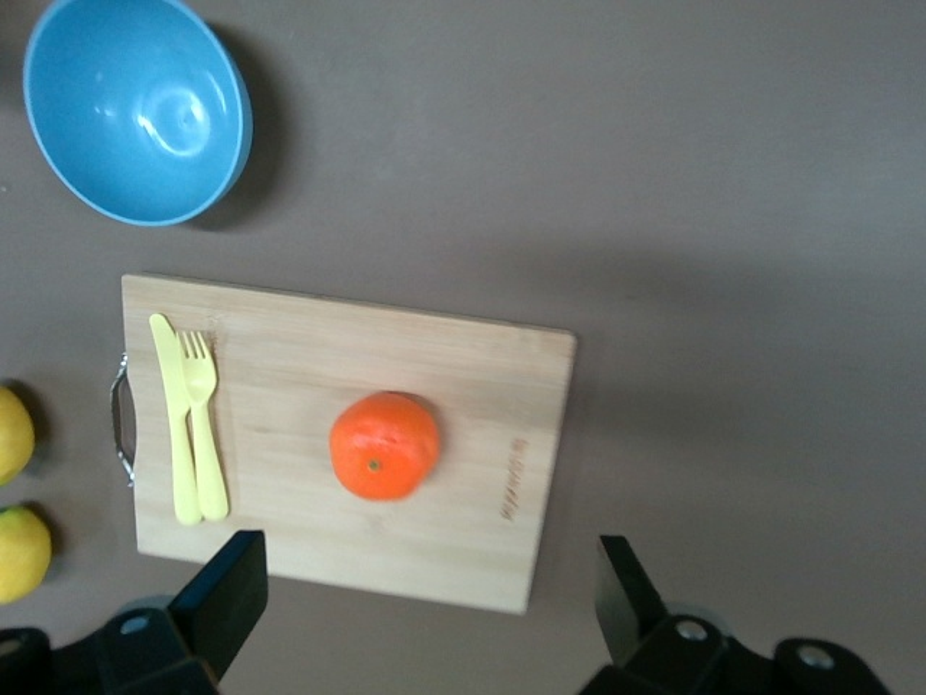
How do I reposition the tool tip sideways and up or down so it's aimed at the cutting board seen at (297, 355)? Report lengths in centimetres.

11.5 to the left, 3.9 up

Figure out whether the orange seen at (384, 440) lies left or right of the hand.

left

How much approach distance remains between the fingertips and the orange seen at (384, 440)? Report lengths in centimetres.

20.4

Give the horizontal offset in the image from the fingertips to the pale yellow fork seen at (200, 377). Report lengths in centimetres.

19.0 to the left

